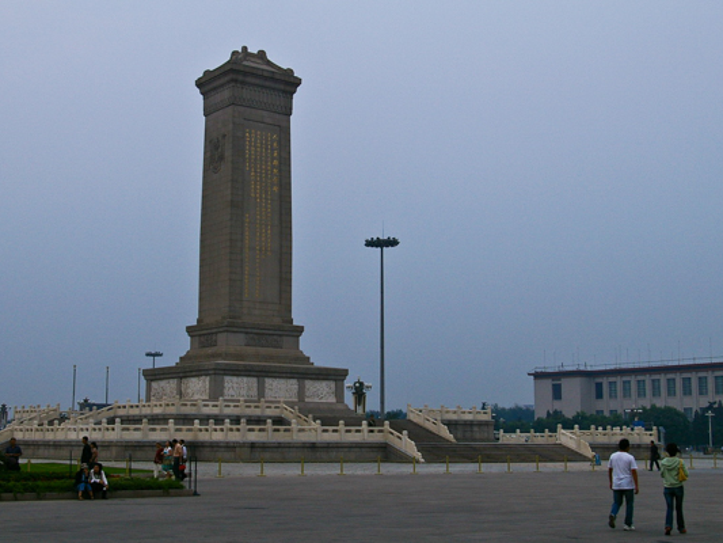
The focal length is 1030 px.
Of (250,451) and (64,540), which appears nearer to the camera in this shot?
(64,540)

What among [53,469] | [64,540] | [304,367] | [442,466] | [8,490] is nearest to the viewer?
[64,540]

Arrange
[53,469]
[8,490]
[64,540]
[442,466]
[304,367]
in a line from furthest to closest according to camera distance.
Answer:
[304,367]
[442,466]
[53,469]
[8,490]
[64,540]

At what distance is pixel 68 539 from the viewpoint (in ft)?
50.2

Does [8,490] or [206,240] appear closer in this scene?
[8,490]

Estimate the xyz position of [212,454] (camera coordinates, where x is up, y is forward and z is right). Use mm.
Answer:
(-7225, 40965, -5910)

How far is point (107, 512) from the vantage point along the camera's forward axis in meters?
20.1

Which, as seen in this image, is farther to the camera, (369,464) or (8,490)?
(369,464)

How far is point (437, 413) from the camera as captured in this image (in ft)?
181

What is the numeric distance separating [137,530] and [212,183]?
42.0m

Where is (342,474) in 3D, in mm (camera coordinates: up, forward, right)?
(-6769, 34531, -635)

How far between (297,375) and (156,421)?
9117 millimetres

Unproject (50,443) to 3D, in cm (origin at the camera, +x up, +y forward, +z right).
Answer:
(-761, 4587, -1378)

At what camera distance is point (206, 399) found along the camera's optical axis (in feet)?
175

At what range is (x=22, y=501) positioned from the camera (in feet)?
76.2

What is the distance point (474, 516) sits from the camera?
1905cm

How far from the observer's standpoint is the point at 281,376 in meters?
54.9

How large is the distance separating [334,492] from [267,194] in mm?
33149

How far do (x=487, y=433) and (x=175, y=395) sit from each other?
17.2 metres

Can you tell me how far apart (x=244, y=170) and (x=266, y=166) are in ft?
4.52

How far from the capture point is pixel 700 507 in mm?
21645

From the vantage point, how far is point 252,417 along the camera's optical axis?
49.6 meters

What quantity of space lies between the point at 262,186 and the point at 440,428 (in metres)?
16.6
